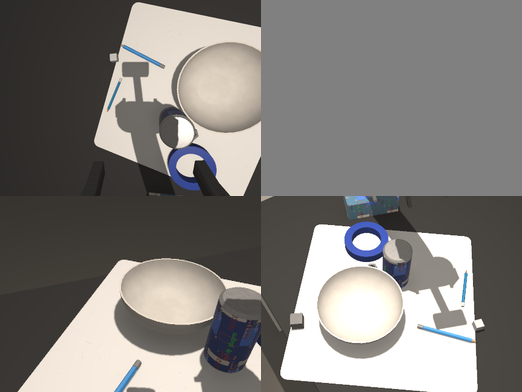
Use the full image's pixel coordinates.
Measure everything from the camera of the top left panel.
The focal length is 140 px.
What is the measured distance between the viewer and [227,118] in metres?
0.322

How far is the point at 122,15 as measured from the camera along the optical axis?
1.257ft

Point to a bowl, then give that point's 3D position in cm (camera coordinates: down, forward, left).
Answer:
(226, 87), at (-2.6, 33.6, -23.6)

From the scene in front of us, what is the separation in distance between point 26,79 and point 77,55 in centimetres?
20.3

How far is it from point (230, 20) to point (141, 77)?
0.837 feet

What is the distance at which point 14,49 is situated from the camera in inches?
18.26

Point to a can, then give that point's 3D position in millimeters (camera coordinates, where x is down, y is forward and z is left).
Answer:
[176,128], at (57, 252, -84)

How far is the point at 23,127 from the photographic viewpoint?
47.6 centimetres

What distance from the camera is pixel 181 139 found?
9.89 inches

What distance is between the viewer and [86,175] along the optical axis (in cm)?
43.8

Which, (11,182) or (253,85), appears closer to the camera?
(253,85)

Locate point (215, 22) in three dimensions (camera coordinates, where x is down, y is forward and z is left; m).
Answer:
(-0.186, 0.335, -0.211)

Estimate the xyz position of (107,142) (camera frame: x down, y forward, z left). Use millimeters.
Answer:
(135, 414, 70)

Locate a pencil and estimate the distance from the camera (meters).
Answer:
[114,94], 0.393 meters

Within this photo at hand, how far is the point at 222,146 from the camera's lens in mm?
349

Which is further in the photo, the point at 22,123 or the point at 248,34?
the point at 22,123

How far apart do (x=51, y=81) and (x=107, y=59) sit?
20.1 cm

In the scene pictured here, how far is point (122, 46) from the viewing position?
378mm

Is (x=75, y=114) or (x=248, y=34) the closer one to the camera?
(x=248, y=34)

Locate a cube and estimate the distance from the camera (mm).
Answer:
(114, 58), 373 mm

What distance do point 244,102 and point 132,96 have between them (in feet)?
0.890
